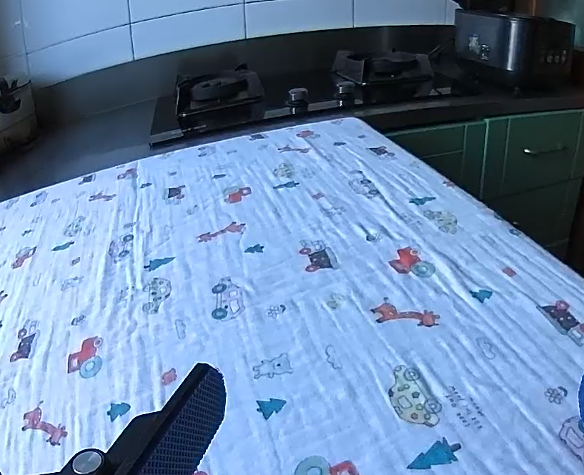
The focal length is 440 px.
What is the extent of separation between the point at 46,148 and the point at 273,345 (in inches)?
35.02

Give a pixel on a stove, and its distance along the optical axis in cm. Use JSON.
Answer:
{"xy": [292, 96], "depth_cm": 89.0}

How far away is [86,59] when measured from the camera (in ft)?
3.53

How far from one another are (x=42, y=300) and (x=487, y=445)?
0.41 metres

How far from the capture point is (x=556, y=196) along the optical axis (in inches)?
41.37

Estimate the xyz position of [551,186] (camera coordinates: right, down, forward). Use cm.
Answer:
(68.7, -14.3, 102.8)

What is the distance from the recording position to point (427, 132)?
2.814ft

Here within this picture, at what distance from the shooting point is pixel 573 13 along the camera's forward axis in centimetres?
100.5

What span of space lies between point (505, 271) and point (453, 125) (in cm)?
61.1

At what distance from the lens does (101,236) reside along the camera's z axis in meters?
0.48

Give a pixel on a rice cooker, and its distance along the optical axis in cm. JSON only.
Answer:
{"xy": [507, 24], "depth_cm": 87.4}

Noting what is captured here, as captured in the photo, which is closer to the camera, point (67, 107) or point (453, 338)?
point (453, 338)

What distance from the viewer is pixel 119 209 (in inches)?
21.20

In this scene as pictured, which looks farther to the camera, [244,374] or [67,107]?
[67,107]

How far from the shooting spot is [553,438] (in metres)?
0.20

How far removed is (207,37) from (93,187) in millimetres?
715

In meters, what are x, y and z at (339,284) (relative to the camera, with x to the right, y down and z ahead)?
(0.039, 0.038, 0.359)

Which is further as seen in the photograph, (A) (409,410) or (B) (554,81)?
(B) (554,81)

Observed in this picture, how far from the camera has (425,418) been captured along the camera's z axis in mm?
236
